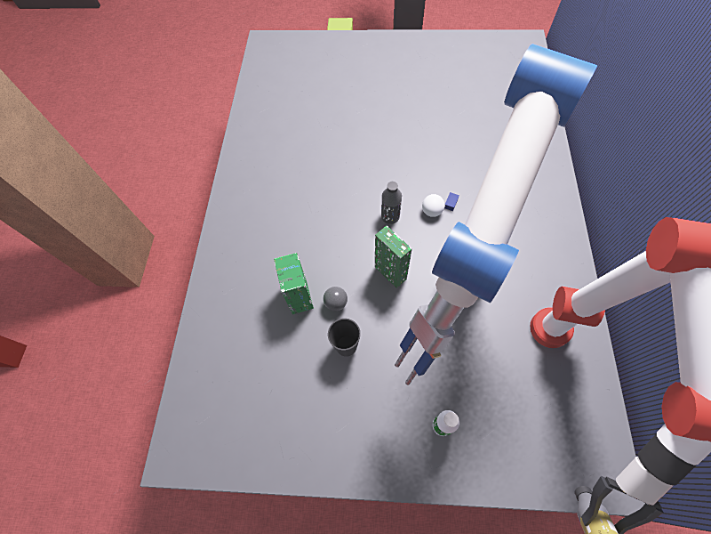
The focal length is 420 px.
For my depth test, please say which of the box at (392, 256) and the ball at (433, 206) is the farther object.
The ball
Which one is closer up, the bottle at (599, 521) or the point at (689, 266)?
The point at (689, 266)
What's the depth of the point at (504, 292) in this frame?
1180 millimetres
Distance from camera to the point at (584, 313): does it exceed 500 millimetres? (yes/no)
Yes
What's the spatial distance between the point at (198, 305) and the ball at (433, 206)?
731 millimetres
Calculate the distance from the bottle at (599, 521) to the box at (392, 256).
654 millimetres
